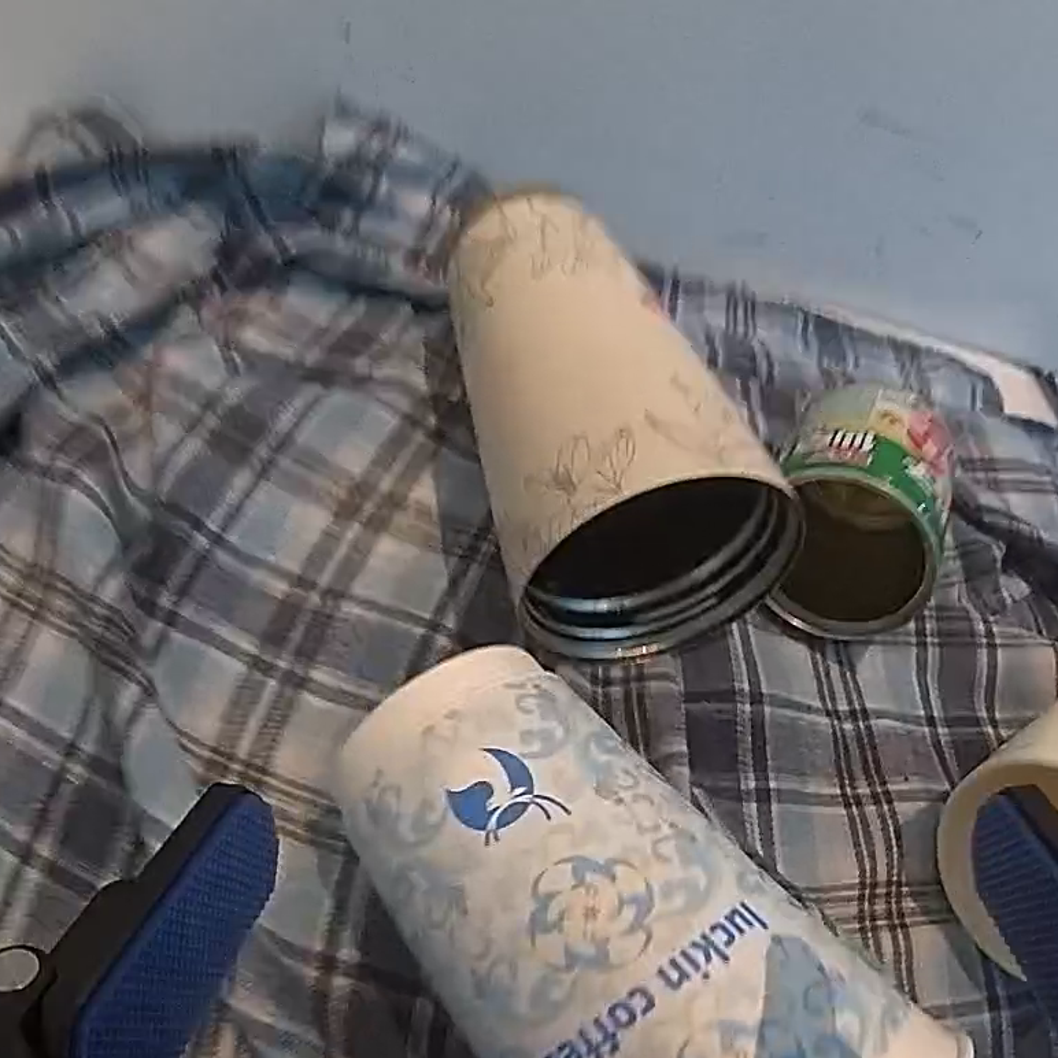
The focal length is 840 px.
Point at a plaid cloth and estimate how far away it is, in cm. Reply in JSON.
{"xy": [81, 503], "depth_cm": 21.6}
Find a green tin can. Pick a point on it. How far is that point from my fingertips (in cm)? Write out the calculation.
Where the fingertips would meet: at (625, 766), depth: about 13.1 cm
Green tin can: at (866, 459), depth: about 25.5 cm
Forward = object depth - fingertip depth = 25.5 - 13.1 = 12.4 cm
Right of the fingertips: about 7.5 cm
Down from the fingertips: about -6.2 cm
Distance = sqrt(forward^2 + right^2 + down^2) = sqrt(12.4^2 + 7.5^2 + (-6.2)^2) = 15.8 cm
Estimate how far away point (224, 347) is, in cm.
28.3
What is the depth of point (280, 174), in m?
0.310
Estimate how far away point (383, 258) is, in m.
0.334
